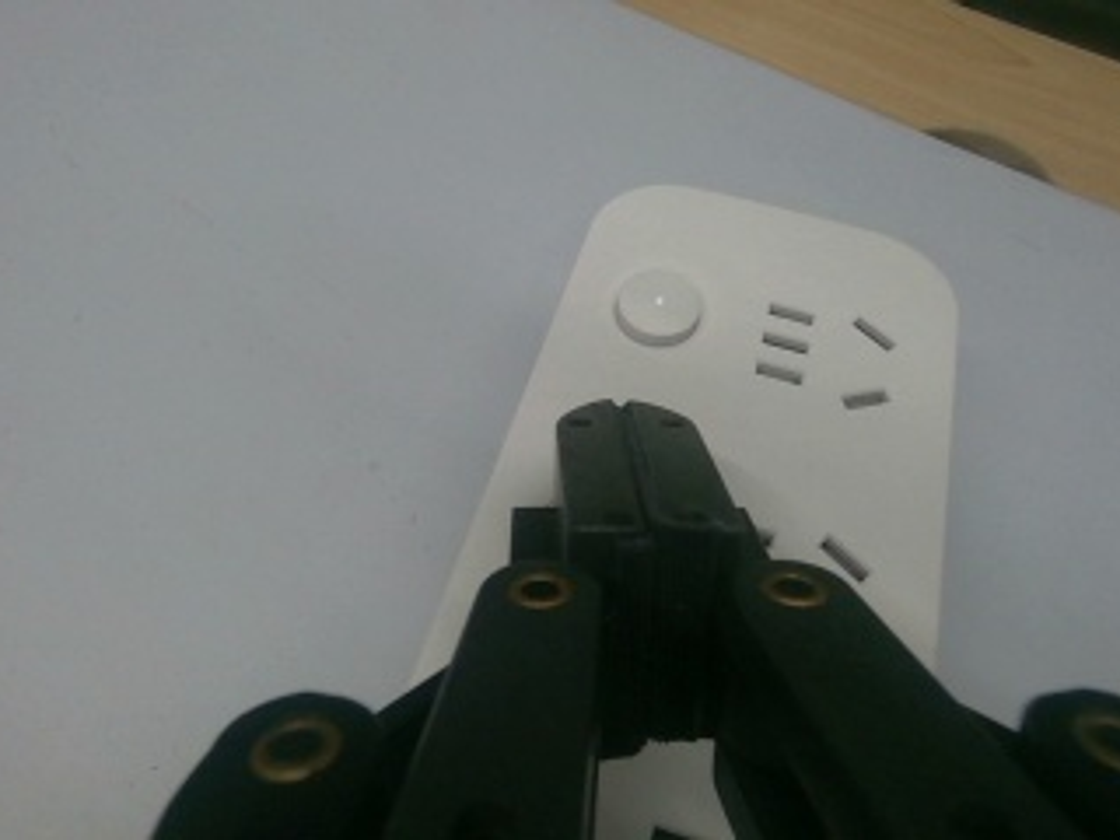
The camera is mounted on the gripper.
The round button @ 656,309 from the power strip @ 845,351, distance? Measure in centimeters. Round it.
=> About 3 centimeters.
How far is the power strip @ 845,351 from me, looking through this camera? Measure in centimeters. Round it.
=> Around 12 centimeters.
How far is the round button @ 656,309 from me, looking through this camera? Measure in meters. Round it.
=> The camera is 0.12 meters from the round button @ 656,309.
